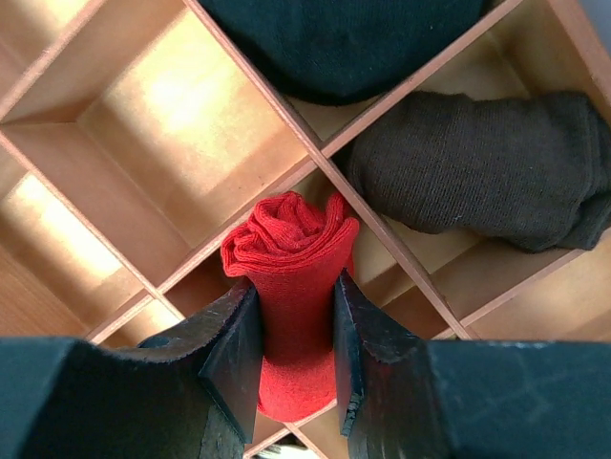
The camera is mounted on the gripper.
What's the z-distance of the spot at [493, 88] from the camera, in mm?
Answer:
Around 157 millimeters
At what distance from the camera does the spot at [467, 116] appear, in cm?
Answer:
Around 13.1 centimeters
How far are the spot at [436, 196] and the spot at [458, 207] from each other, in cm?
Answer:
Around 0.9 centimeters
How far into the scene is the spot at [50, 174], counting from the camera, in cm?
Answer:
Around 13.9 centimeters
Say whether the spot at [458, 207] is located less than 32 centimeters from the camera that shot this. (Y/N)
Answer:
Y
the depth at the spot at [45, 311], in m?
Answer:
Around 0.194 meters
